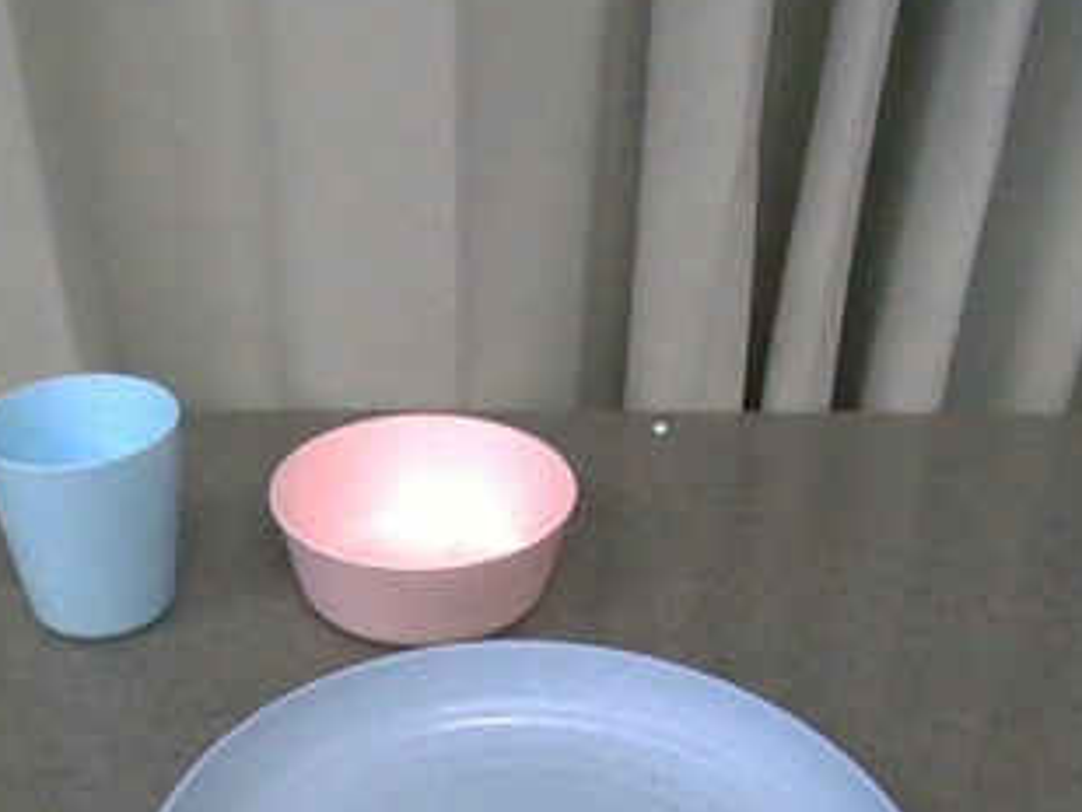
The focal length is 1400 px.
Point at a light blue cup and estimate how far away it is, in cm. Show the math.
Pixel: (106, 561)
Endpoints: (77, 376), (77, 635)
Apparent span = 635 − 376 = 259 px
Real span ≈ 10.2 cm
Distance = focal length × real span ÷ apparent span = 1400 × 10.2 ÷ 259 = 55.1 cm
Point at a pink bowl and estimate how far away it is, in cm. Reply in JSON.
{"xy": [418, 523], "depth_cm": 59.7}
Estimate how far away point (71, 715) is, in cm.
50.9
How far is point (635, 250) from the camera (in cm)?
68.0
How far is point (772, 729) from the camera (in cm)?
44.5
